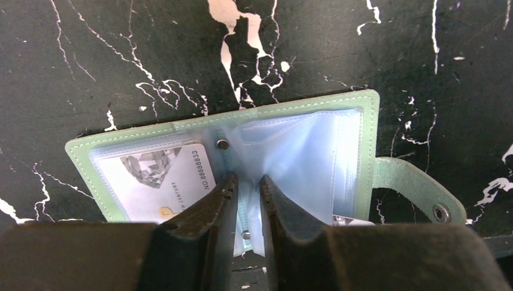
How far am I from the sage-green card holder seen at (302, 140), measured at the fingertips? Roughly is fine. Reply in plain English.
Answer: Around 4cm, I'd say.
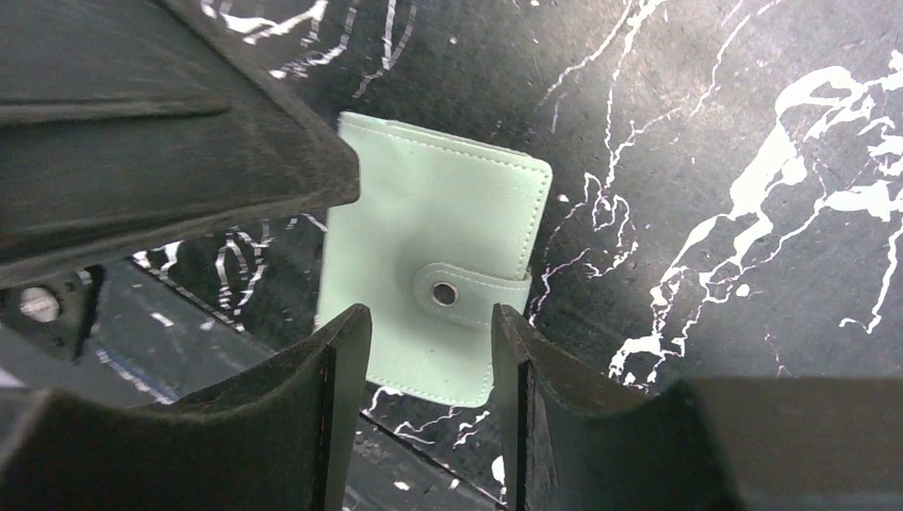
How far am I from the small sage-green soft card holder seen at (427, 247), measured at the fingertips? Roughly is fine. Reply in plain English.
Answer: Around 3cm, I'd say.
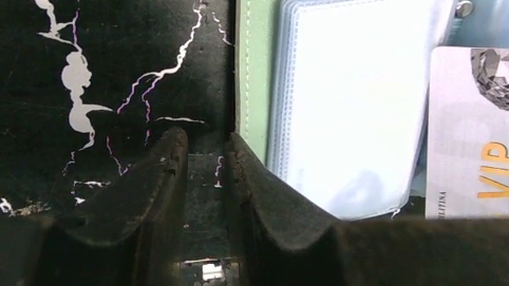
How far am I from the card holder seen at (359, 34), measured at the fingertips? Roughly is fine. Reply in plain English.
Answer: Around 6cm, I'd say.
